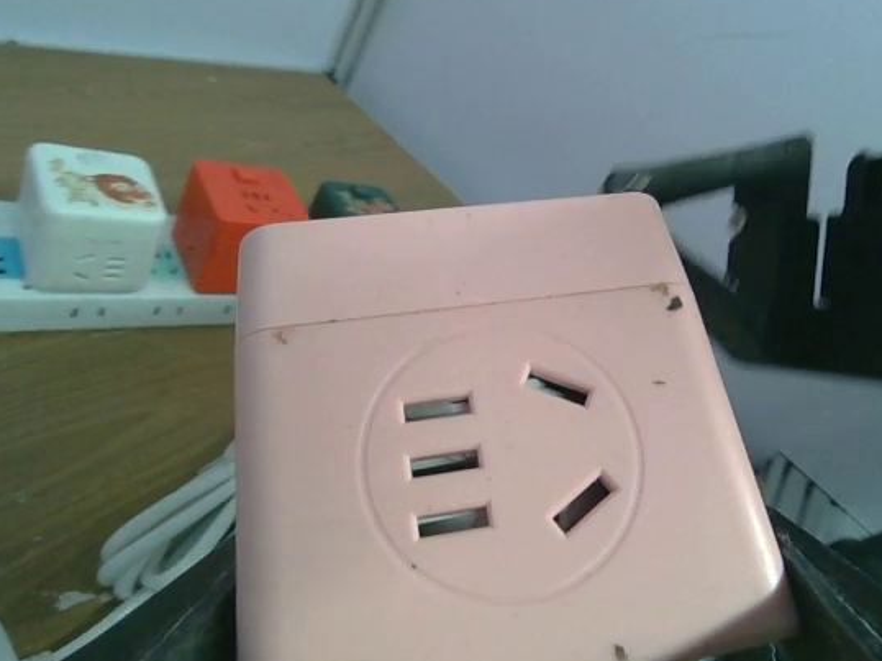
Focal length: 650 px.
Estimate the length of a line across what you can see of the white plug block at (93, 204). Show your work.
Physical span ~ 7.6 cm
Endpoints: (81, 291), (101, 151)
Span in the image = sqrt((101 - 81)**2 + (291 - 151)**2) = 141 px
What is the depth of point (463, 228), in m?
0.08
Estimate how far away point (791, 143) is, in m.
0.17
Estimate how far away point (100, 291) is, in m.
0.35
